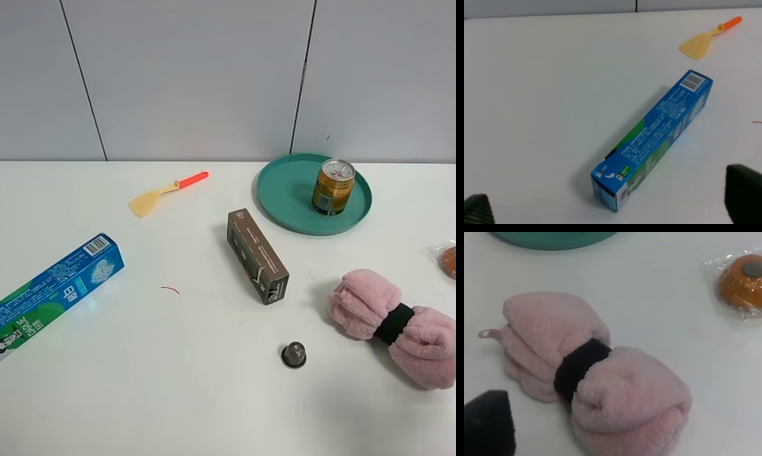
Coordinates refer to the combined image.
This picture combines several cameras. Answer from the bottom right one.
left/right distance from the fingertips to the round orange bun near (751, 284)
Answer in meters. right by 0.079
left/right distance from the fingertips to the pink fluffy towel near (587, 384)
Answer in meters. left by 0.068
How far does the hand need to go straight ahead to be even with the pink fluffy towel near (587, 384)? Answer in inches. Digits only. 6.6
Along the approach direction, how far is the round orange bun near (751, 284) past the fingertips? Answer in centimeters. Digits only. 30.6
